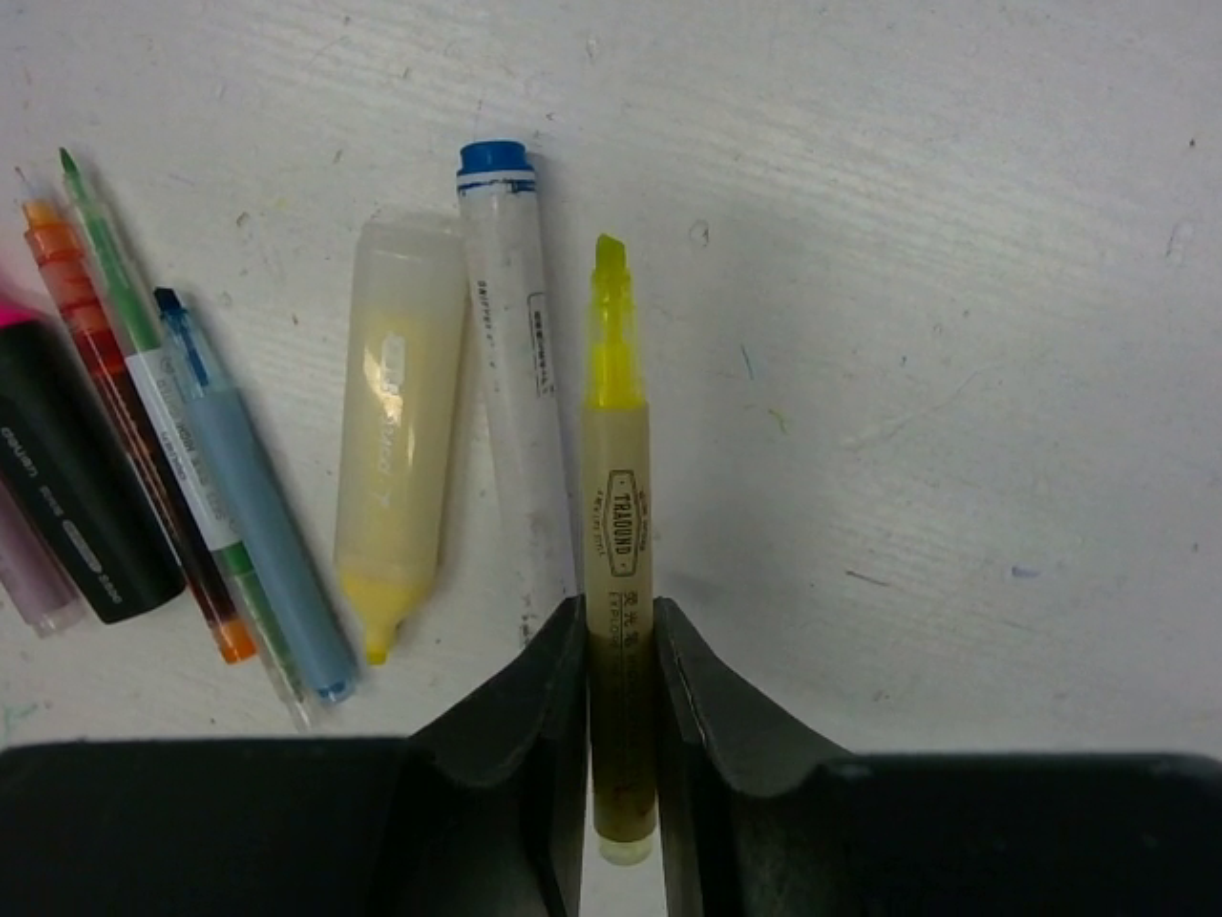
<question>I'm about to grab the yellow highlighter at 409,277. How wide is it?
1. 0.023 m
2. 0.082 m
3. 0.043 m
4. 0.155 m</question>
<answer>1.</answer>
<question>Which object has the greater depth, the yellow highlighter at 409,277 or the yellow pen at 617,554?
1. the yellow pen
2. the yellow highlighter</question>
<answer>2.</answer>
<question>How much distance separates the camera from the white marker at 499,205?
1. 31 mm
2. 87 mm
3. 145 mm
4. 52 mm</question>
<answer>3.</answer>
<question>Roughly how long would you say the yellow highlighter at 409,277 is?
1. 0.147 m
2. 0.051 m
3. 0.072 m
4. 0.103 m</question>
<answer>4.</answer>
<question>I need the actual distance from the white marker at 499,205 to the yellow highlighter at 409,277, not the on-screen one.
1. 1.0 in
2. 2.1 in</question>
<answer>1.</answer>
